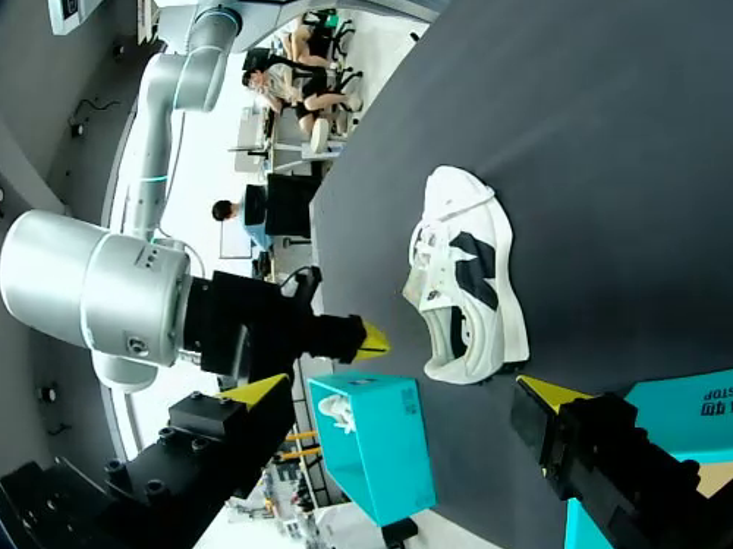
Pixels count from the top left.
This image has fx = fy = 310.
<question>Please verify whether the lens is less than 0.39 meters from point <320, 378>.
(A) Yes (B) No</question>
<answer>(B)</answer>
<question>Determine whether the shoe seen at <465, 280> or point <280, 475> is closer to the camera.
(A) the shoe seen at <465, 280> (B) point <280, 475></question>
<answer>(A)</answer>
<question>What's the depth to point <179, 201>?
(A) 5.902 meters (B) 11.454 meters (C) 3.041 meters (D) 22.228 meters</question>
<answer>(C)</answer>
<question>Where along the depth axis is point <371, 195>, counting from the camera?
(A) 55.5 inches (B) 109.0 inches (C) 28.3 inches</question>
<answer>(C)</answer>
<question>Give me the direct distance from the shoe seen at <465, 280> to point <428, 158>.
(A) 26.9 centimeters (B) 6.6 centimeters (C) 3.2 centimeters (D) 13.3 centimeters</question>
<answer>(A)</answer>
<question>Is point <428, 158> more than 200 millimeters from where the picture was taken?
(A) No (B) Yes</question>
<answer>(B)</answer>
